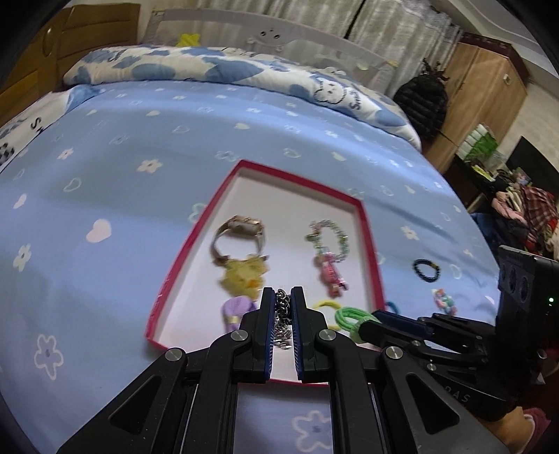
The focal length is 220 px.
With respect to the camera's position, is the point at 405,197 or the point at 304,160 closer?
the point at 304,160

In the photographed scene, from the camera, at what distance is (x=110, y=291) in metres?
0.154

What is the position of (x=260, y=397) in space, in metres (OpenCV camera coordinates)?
(-0.019, 0.129, 0.140)

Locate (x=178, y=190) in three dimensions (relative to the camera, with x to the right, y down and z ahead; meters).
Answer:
(-0.148, -0.069, 0.273)

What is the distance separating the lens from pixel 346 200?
1.149 feet

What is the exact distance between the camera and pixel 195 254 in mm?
214

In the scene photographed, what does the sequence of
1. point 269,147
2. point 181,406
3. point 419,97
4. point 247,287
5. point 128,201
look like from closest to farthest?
point 181,406 → point 247,287 → point 128,201 → point 269,147 → point 419,97

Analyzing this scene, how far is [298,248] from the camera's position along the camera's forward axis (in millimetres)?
267

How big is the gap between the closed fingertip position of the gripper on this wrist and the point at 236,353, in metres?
0.062

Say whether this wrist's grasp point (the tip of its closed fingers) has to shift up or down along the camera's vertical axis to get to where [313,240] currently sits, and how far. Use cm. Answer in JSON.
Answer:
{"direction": "up", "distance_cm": 3.3}

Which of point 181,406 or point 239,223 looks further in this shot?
point 239,223

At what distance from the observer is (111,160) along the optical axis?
0.889ft

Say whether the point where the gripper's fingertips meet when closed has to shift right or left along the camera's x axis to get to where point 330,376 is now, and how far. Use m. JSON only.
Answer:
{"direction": "right", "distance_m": 0.017}

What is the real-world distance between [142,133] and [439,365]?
1.835ft

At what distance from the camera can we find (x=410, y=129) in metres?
0.996

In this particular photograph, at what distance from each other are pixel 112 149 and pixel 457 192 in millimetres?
2234

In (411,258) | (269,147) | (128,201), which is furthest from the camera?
(269,147)

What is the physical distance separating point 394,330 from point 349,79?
4.781 ft

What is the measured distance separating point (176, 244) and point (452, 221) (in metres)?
0.702

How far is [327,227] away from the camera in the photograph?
1.015 feet

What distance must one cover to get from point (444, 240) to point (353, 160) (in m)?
0.311

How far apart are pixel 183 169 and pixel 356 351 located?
34.0cm

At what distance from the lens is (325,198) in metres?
0.350

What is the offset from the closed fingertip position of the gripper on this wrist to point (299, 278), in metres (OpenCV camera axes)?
(0.019, 0.009, 0.107)

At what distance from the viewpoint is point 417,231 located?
39.8 cm

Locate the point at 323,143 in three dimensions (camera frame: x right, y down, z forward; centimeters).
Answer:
(10.9, -25.5, 52.8)

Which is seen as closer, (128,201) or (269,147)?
(128,201)
